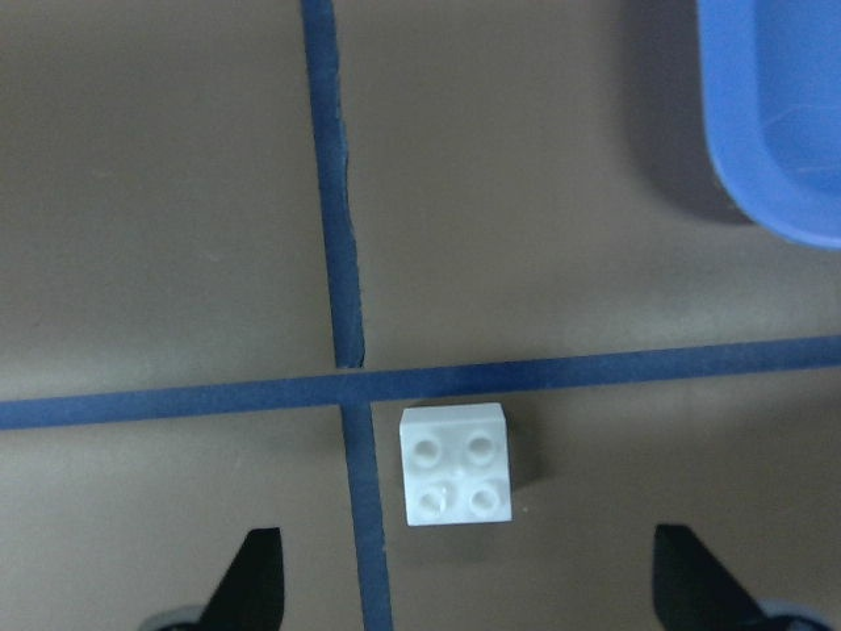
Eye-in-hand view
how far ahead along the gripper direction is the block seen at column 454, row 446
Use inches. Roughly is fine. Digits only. 1
